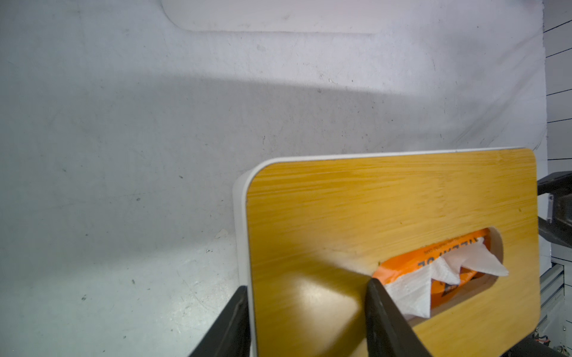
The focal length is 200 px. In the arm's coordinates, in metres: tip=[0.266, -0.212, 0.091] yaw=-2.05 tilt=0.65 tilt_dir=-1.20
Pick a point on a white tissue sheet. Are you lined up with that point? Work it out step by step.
White tissue sheet: pixel (410, 289)
Where the gripper would land, going straight down: (296, 292)
Gap right in the picture ≈ 0.052 m
Gap up in the picture ≈ -0.001 m
Picture right, in the arm's axes = (cos(yaw), sin(yaw)) = (cos(-2.05), sin(-2.05)) = (-0.461, -0.887)
Picture up, in the arm's axes = (-sin(yaw), cos(yaw)) = (0.887, -0.461)
Move = gap right · picture right + gap up · picture up = 0.052 · (-0.461, -0.887) + (-0.001) · (0.887, -0.461) = (-0.025, -0.046) m
Goal = tip + move = (0.266, -0.212) + (-0.025, -0.046) = (0.241, -0.258) m
Length of the move = √((-0.025)² + (-0.046)²) = 0.052 m
Lined up (within 0.02 m)? 0.052 ≥ 0.02, so no
